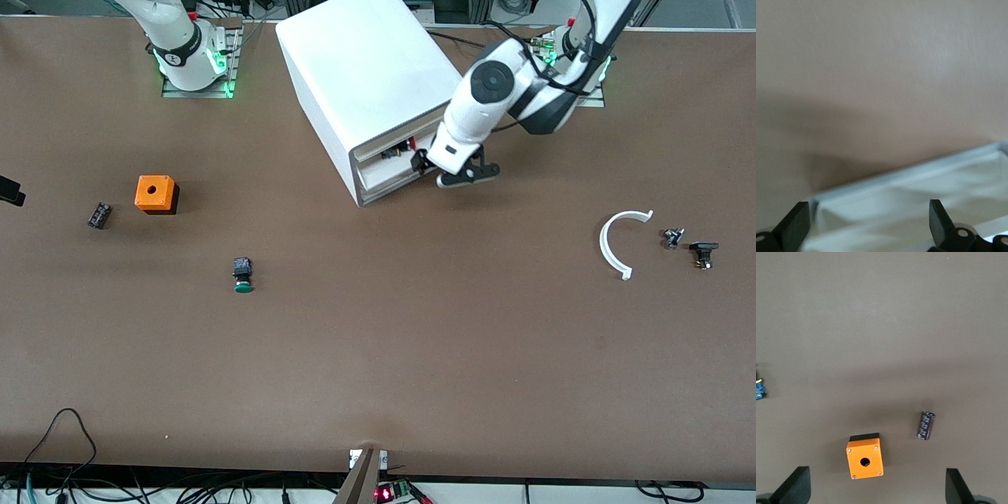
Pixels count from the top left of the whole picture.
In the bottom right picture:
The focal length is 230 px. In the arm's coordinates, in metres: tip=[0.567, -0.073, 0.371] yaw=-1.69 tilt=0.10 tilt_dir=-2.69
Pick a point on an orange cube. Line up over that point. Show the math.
Orange cube: pixel (864, 458)
Where the gripper would land: (880, 383)
Offset right in the picture ≈ -0.040 m
Offset up in the picture ≈ -0.163 m
Picture right, in the arm's axes = (cos(yaw), sin(yaw)) = (cos(-1.69), sin(-1.69)) = (-0.119, -0.993)
Picture up, in the arm's axes = (-sin(yaw), cos(yaw)) = (0.993, -0.119)
Move = offset right × picture right + offset up × picture up = -0.040 × (-0.119, -0.993) + (-0.163) × (0.993, -0.119) = (-0.157, 0.059) m
New position = tip + move = (0.567, -0.073) + (-0.157, 0.059) = (0.410, -0.014) m
Distance to move = √((-0.157)² + 0.059²) = 0.168 m
Lined up to begin with (within 0.02 m)? 0.168 ≥ 0.02, so no
